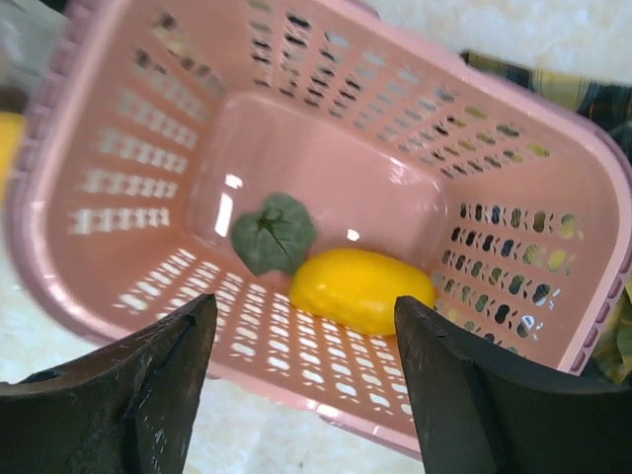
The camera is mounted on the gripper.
**Question:** Distance of pixel [316, 29] from the lens, in m?
**Answer:** 0.205

**Question:** So how much further back is pixel [434, 271] than pixel [144, 58], then, in m?
**Answer:** 0.159

**Question:** How much farther away does pixel [30, 257] sit than pixel [197, 327], in m?
**Answer:** 0.053

**Question:** Tell me which of pixel [154, 427] and pixel [57, 126] sits nearer to the lens.
**Answer:** pixel [154, 427]

**Question:** How far is it from pixel [30, 257] over to pixel [154, 427], in m?
**Answer:** 0.130

**Question:** Tell me the distance between pixel [197, 327] and pixel [316, 29]. (Unit: m)
**Answer:** 0.167

**Question:** In the actual world, pixel [57, 126] is how far from pixel [144, 58], in m?
**Answer:** 0.058

